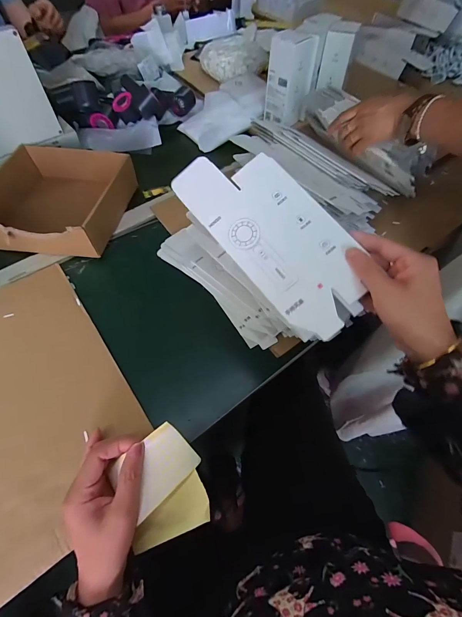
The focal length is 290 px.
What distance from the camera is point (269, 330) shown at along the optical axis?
46.5 centimetres

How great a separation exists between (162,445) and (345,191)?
49.2 centimetres

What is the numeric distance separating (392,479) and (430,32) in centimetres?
142.8

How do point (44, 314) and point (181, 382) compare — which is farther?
point (181, 382)

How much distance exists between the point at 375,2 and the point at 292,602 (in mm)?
1851

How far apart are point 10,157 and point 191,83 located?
21.57 inches

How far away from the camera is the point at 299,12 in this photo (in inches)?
45.30

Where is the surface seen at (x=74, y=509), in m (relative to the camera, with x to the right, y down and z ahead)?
(-0.154, 0.197, 0.288)

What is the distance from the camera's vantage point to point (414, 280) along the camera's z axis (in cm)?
28.3

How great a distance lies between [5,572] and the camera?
1.071ft

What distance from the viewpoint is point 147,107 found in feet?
2.332

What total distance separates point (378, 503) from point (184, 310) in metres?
0.953

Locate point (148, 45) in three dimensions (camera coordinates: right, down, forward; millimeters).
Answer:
(-248, -788, 878)

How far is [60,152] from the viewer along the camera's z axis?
2.086ft

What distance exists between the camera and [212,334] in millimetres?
599

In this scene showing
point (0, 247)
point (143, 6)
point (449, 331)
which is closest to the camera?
point (449, 331)

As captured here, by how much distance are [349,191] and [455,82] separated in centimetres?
79.3

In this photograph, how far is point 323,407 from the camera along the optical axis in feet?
2.053

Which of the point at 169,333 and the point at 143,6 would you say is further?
the point at 143,6

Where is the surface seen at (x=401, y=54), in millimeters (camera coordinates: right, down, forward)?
(512, -761, 878)

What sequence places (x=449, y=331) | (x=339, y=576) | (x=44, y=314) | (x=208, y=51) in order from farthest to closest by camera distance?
1. (x=208, y=51)
2. (x=44, y=314)
3. (x=449, y=331)
4. (x=339, y=576)

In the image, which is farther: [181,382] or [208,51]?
[208,51]

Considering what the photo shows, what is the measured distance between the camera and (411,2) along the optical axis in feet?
3.097
